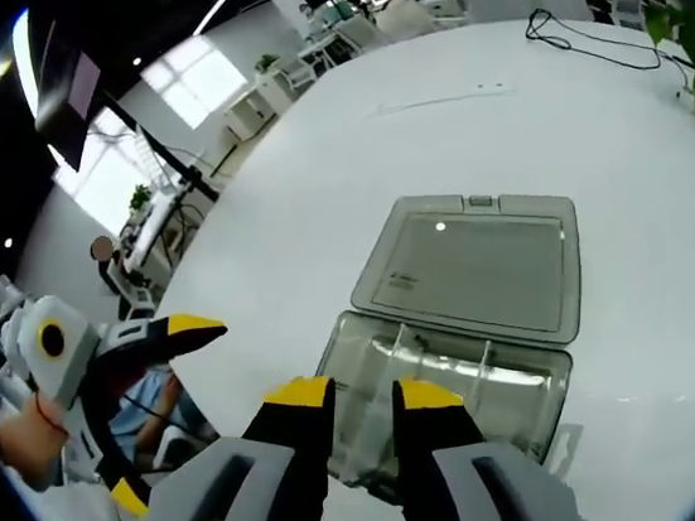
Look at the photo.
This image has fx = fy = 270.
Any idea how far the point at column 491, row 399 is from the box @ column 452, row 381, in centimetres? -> 3.2 centimetres.
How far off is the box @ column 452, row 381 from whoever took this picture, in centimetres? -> 16.5 centimetres.
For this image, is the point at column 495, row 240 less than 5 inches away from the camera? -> No.
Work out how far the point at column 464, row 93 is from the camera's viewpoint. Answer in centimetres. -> 33.7 centimetres.
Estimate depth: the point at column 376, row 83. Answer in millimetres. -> 543 millimetres.
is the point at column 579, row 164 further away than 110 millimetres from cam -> Yes.
